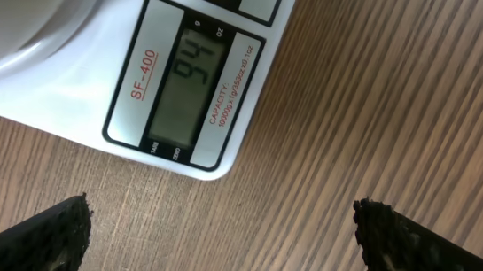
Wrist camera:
**Question:** The gripper must shift which way to line up with the scale located at (x=157, y=39), left or right?
a. right
b. left
**Answer:** b

**Question:** In which direction and by how much should the end effector translate sideways to align with the display located at (x=198, y=54)? Give it in centimetres.
**Answer:** 1.3 centimetres to the left.

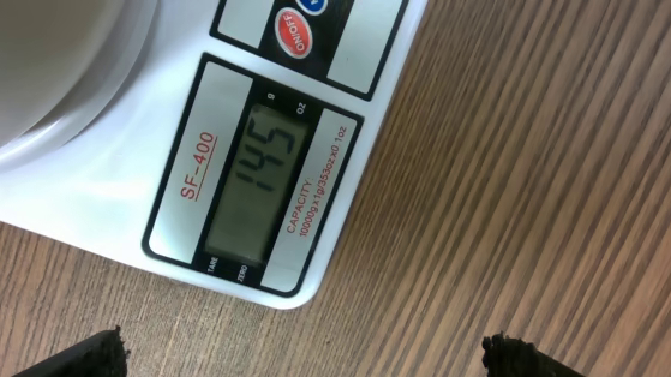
**Question:** The gripper must shift which way to line up with the display located at (x=255, y=196), left or right?
a. right
b. left
**Answer:** b

**Question:** In which direction and by how much should the end effector translate sideways to align with the scale located at (x=198, y=187)?
a. 3.7 centimetres to the right
b. 3.7 centimetres to the left
**Answer:** b

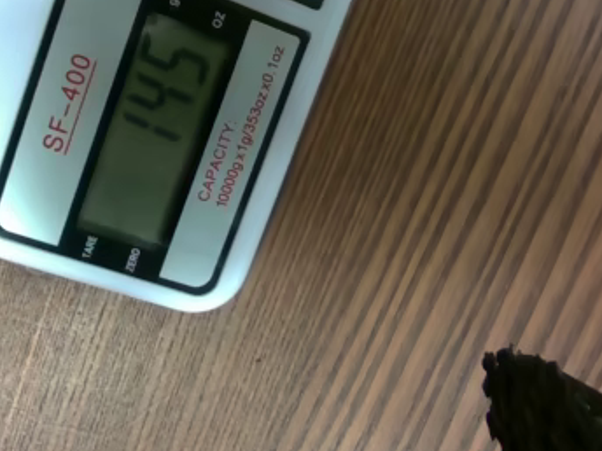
**Question:** The gripper must shift which way to line up with the display located at (x=151, y=151), left or right?
a. left
b. right
**Answer:** a

**Question:** In which direction and by how much should the end effector translate sideways to align with the scale located at (x=69, y=135)?
a. 3.7 centimetres to the left
b. 3.7 centimetres to the right
**Answer:** a

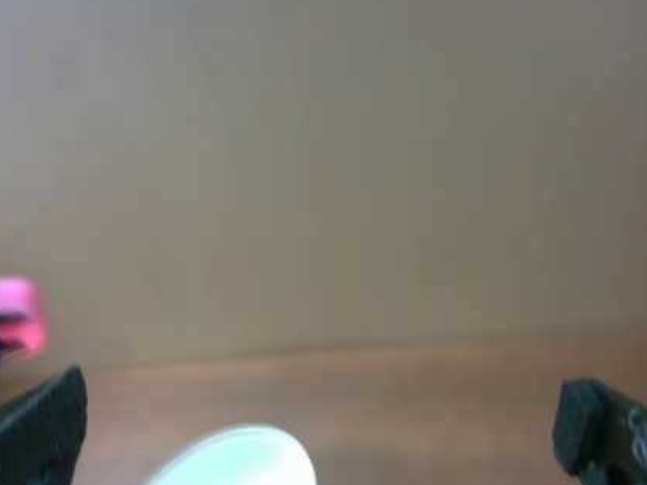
**Question:** The gripper must shift which way to line up with the pink scoop located at (x=14, y=297), left or right?
a. right
b. left
**Answer:** b

